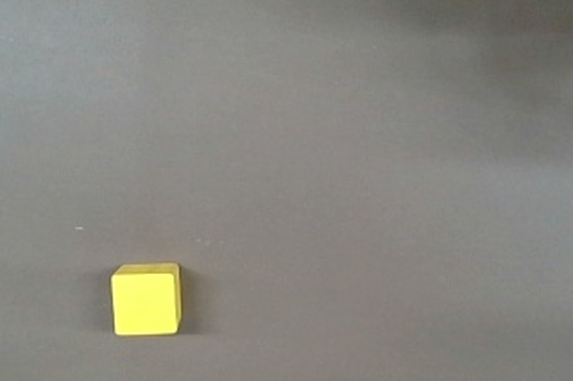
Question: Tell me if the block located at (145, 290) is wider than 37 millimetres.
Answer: Yes.

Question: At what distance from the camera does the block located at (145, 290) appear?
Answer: Maybe 0.539 metres.

